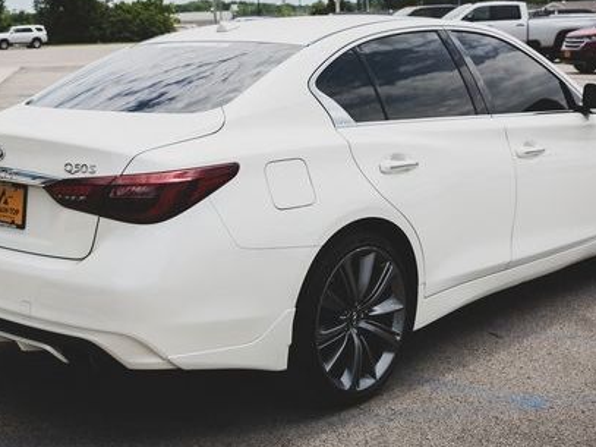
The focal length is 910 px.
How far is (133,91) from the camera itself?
3.91 meters

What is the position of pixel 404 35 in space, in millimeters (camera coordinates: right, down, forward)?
(509, -893, 4324)

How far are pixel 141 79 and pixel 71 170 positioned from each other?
0.93 m

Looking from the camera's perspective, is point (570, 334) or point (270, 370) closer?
point (270, 370)

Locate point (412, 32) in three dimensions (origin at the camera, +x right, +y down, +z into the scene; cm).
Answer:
(55, -92, 438)

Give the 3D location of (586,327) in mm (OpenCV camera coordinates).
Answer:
(1509, 543, 4832)

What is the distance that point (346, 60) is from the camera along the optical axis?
13.1 feet

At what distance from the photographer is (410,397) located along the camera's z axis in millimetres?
3961

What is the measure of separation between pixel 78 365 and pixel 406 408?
1.39 meters

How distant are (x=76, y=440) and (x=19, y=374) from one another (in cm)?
82

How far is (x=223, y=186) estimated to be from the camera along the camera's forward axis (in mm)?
3255

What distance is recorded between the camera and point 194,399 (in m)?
3.93

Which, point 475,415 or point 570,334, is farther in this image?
point 570,334

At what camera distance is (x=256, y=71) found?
3810 mm

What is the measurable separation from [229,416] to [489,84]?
7.02 feet

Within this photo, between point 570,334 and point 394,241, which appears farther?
point 570,334

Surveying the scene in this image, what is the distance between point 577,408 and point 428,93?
1.54 metres

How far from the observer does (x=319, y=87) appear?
382cm

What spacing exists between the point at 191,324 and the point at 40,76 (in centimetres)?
2638

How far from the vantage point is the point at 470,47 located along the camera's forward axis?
463 cm

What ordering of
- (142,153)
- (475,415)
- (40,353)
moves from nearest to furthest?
(142,153)
(475,415)
(40,353)

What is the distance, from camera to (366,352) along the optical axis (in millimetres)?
3857

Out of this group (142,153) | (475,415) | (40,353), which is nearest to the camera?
(142,153)
